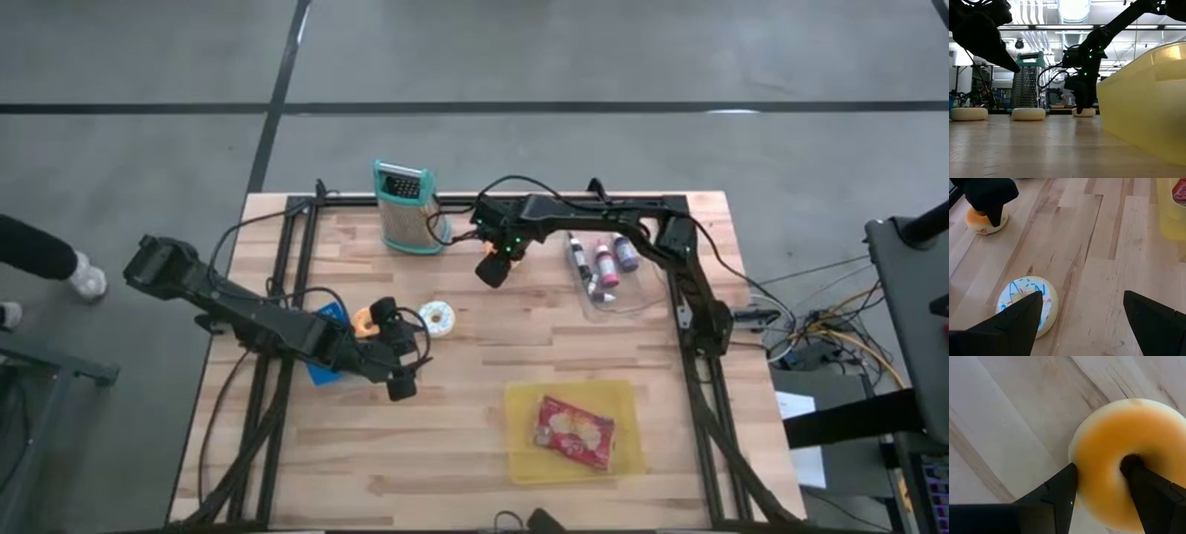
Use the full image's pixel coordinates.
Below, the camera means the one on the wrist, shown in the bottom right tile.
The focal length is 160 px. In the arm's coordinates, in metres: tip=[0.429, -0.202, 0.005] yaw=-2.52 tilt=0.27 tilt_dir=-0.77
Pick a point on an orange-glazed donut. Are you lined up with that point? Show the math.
Orange-glazed donut: at (1141, 455)
Going straight down, the gripper lands at: (1105, 471)
Gap right in the image ≈ 0.020 m
Gap up in the image ≈ 0.013 m
Image right, in the arm's axes = (cos(yaw), sin(yaw)) = (cos(-2.52), sin(-2.52)) = (-0.813, -0.582)
Image up, in the arm's axes = (-sin(yaw), cos(yaw)) = (0.582, -0.813)
Move = gap right × image right + gap up × image up = 0.020 × (-0.813, -0.582) + 0.013 × (0.582, -0.813) = (-0.009, -0.022) m
Goal = tip + move = (0.429, -0.202) + (-0.009, -0.022) = (0.420, -0.224) m
Distance to move = √((-0.009)² + (-0.022)²) = 0.024 m
Lined up (within 0.02 m)? 0.024 ≥ 0.02, so no
